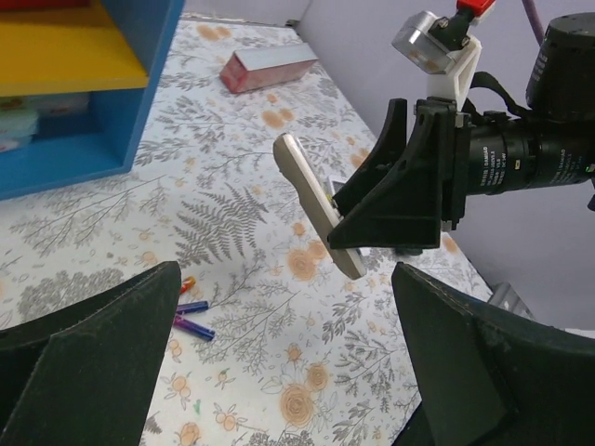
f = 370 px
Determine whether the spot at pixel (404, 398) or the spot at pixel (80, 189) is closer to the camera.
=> The spot at pixel (80, 189).
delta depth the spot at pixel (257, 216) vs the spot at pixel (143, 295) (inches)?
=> 14.8 inches.
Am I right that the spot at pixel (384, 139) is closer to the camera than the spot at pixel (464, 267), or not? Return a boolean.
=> True
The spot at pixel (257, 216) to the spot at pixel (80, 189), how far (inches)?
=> 8.3 inches.
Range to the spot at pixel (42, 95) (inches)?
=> 14.0 inches.
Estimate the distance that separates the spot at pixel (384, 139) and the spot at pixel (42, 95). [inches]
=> 13.1 inches.
